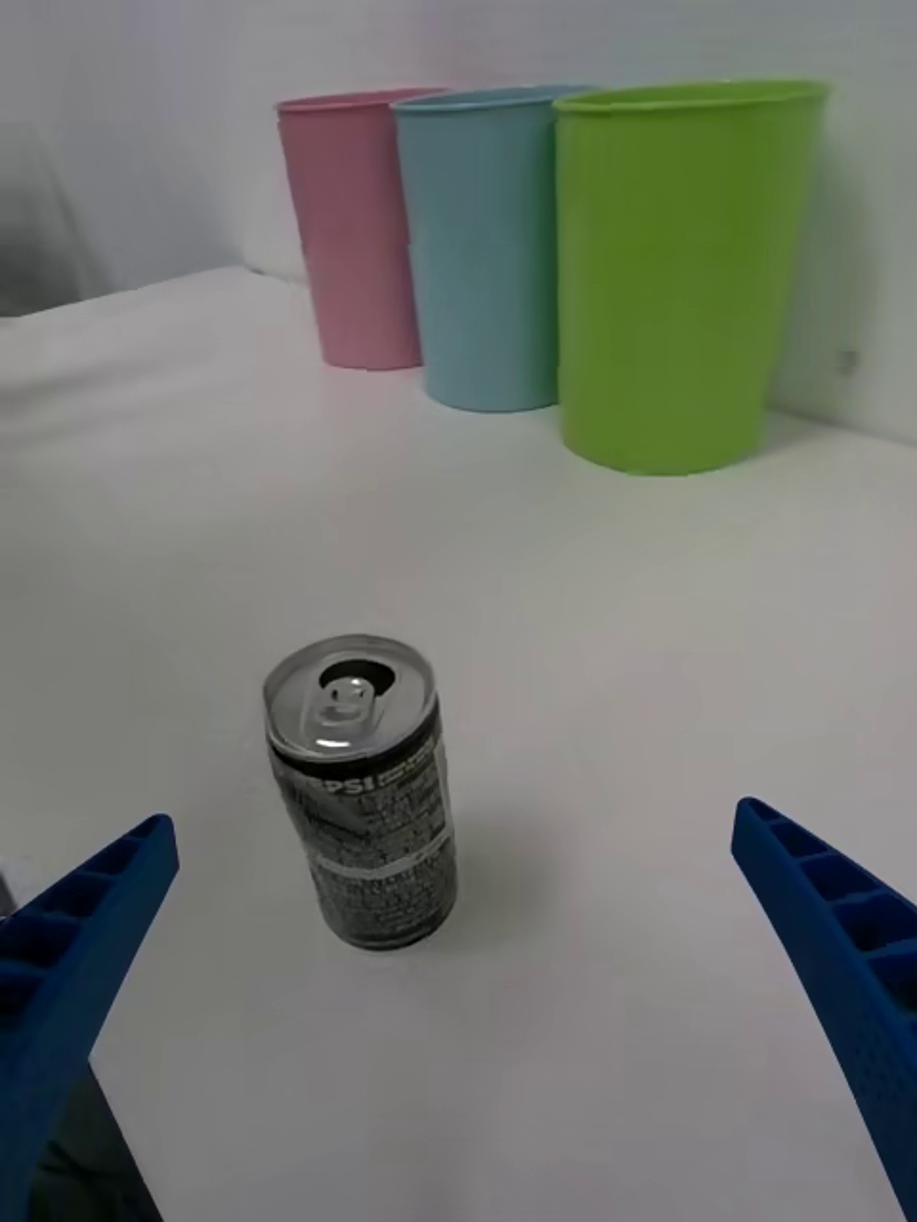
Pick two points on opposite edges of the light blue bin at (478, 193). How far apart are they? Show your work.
True span ≈ 26.5 cm
Edge pixels: (488, 91), (509, 411)
Apparent span = sqrt((509 - 488)^2 + (411 - 91)^2) = 321 px
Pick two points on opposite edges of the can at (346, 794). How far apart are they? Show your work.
True span ≈ 4.9 cm
Edge pixels: (285, 801), (446, 784)
Apparent span = sqrt((446 - 285)^2 + (801 - 784)^2) = 162 px
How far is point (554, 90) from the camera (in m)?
0.60
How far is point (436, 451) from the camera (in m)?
0.59
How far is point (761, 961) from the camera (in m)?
0.25
